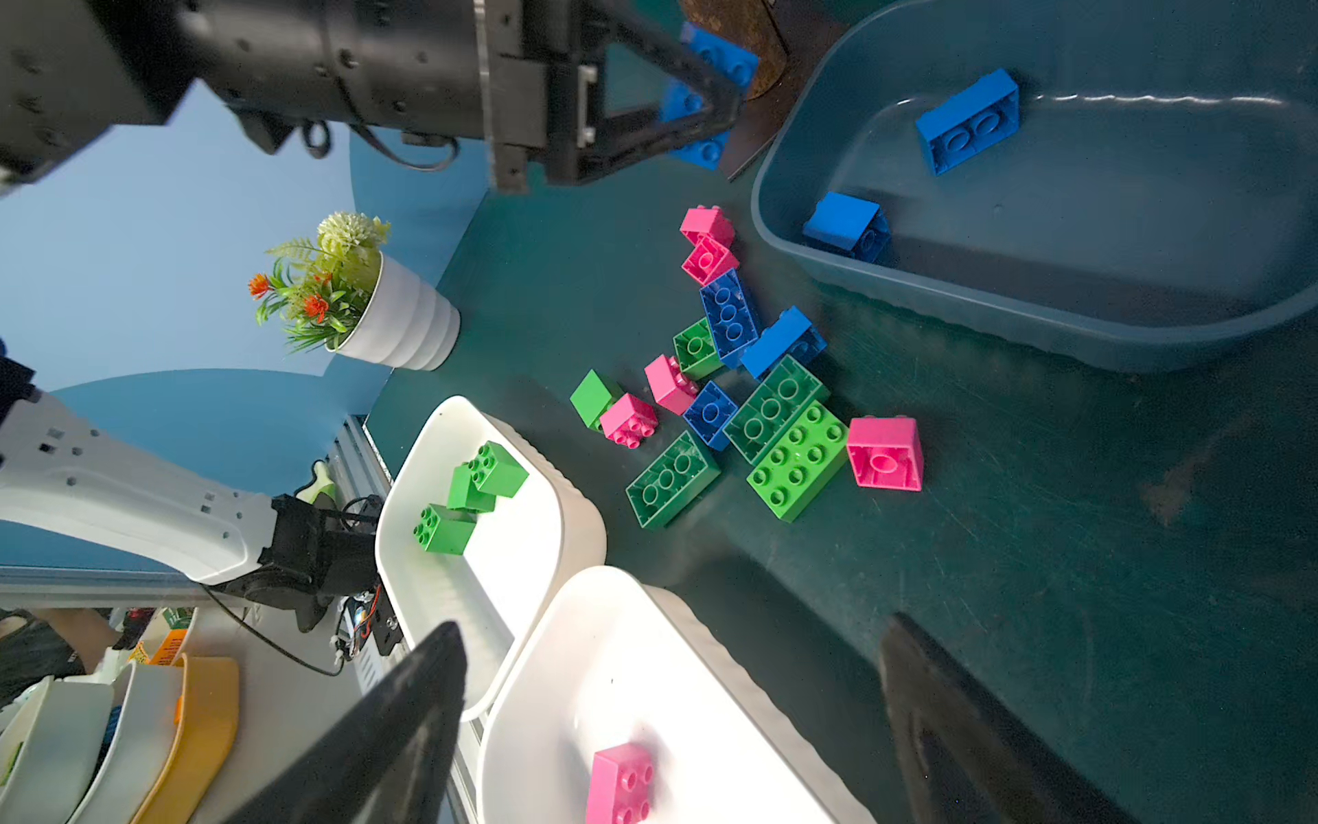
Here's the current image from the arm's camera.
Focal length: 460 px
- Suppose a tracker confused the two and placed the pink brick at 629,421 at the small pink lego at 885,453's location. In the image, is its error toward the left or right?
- Right.
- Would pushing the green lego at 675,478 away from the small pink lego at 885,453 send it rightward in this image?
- No.
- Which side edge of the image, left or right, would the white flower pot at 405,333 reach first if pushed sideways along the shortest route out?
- Left.
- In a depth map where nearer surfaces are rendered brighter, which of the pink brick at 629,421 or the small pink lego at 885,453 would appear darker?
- The pink brick.
